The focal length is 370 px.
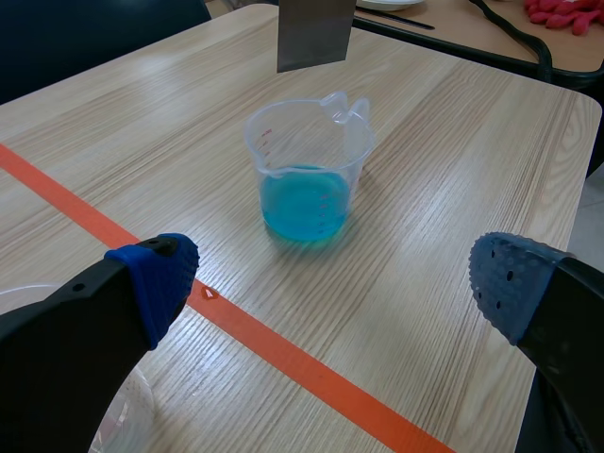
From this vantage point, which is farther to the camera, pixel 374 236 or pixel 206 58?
pixel 206 58

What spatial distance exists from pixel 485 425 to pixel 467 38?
0.609 metres

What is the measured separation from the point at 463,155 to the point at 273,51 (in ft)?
1.083

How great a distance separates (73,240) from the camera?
304 millimetres

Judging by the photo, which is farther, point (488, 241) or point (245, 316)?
point (245, 316)

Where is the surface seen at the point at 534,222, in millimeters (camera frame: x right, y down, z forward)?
(209, -11, 335)

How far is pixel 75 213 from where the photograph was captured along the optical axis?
1.062 feet

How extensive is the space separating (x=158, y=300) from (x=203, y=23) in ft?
2.166

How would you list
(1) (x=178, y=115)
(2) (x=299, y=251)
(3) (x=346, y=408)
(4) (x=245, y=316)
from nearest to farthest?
(3) (x=346, y=408) → (4) (x=245, y=316) → (2) (x=299, y=251) → (1) (x=178, y=115)

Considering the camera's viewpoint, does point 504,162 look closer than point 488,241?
No

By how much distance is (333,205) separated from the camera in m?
0.280

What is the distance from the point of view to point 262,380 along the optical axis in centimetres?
23.5

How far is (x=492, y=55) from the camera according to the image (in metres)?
0.561

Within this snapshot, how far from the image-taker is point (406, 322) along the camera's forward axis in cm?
26.5

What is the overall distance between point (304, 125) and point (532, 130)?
0.975 ft

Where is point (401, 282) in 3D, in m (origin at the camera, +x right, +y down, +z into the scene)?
(0.074, 0.038, 0.287)

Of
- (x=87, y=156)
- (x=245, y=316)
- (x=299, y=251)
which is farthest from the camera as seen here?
(x=87, y=156)

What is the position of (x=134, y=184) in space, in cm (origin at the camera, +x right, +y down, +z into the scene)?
(-16.2, -4.7, 35.1)

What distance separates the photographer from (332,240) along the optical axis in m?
0.313

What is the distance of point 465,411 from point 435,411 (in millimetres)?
19

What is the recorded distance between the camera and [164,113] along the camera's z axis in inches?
17.08

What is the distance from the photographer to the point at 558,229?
1.083ft

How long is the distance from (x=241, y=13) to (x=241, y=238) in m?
0.527
